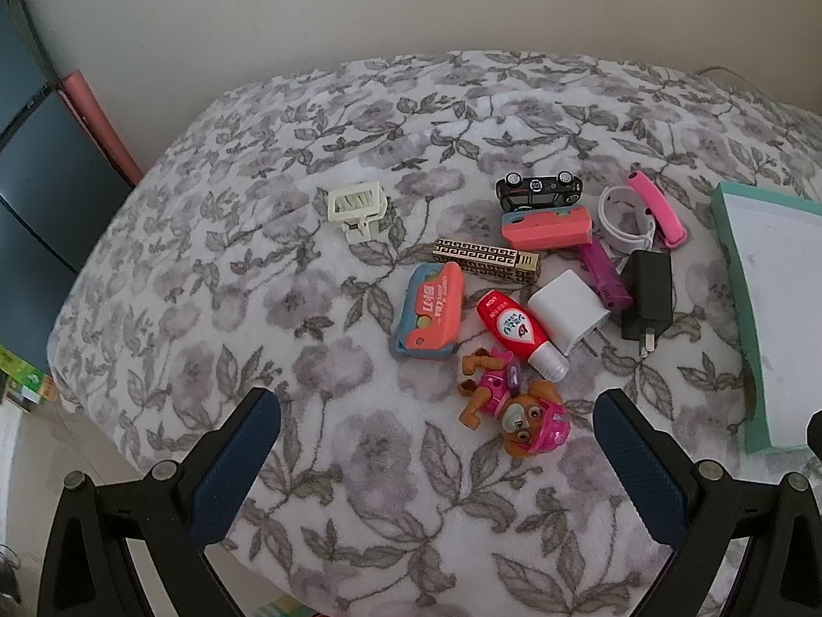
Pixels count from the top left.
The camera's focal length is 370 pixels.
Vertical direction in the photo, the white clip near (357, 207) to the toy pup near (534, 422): down.
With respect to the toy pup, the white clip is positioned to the left in the frame.
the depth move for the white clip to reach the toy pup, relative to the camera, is closer
